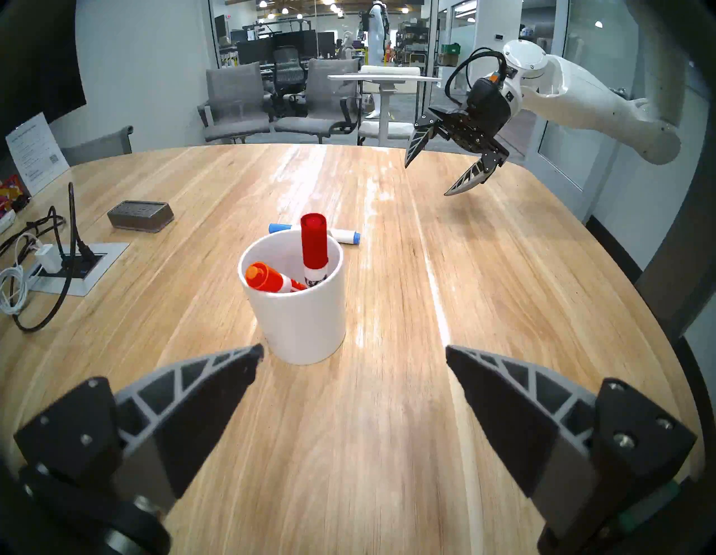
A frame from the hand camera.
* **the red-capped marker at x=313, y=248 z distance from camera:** 0.18 meters.
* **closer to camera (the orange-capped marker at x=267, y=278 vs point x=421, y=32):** The orange-capped marker at x=267, y=278.
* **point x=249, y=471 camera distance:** 0.18 meters.
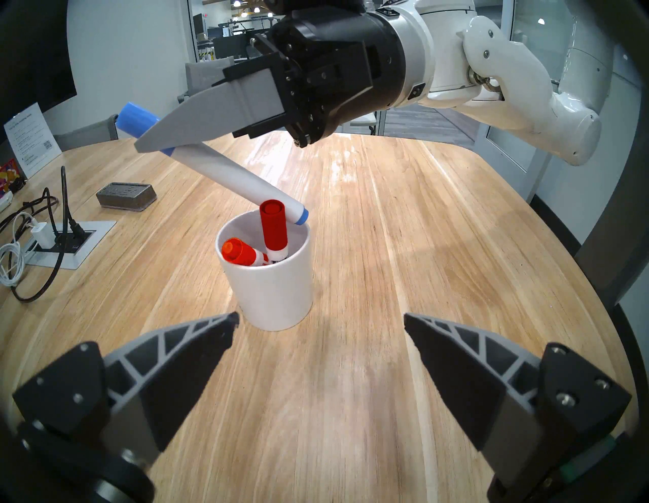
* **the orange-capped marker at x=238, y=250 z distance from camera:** 0.19 meters.
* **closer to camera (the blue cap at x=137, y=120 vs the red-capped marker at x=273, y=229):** The blue cap.
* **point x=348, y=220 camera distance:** 0.39 meters.
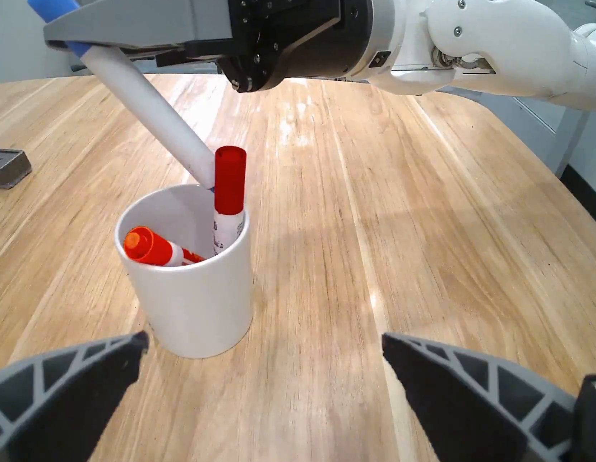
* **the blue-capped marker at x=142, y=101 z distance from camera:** 0.16 meters.
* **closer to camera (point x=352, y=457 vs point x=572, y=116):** Point x=352, y=457.
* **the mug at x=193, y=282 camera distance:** 0.19 meters.
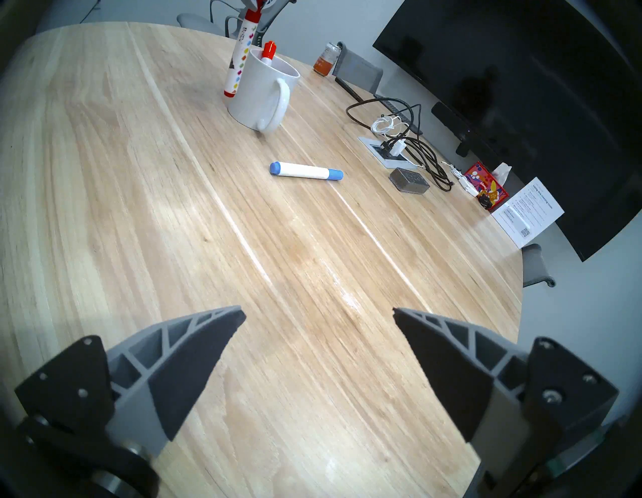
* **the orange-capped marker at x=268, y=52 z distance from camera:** 0.32 meters.
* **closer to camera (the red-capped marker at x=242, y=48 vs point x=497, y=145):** The red-capped marker at x=242, y=48.
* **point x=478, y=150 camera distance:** 1.11 meters.
